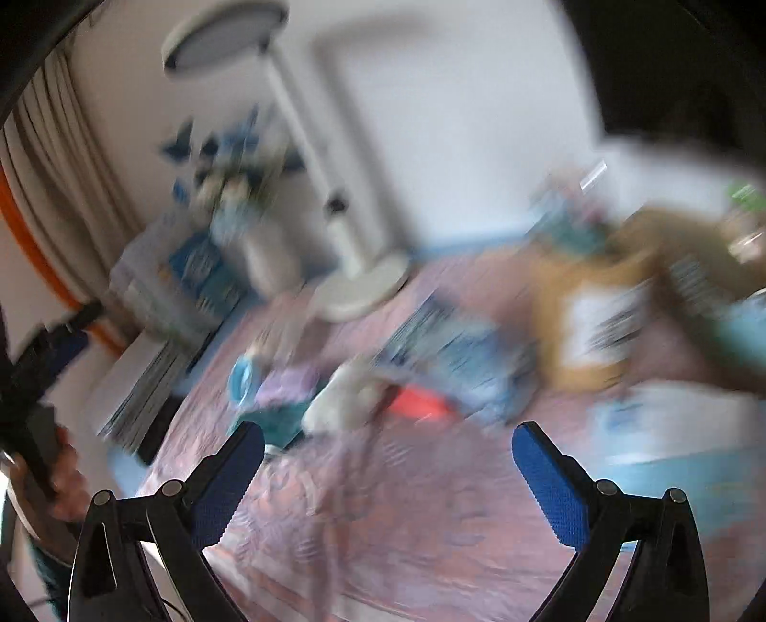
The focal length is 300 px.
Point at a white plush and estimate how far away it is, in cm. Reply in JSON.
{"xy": [343, 397], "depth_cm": 25.7}
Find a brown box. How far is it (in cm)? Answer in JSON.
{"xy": [594, 326], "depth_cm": 16.4}
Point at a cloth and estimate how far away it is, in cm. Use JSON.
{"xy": [407, 516], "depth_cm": 20.0}
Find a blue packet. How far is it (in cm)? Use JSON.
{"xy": [459, 363], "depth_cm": 22.8}
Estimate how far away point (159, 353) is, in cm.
52.4
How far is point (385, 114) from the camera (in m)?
0.347
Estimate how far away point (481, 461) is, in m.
0.210
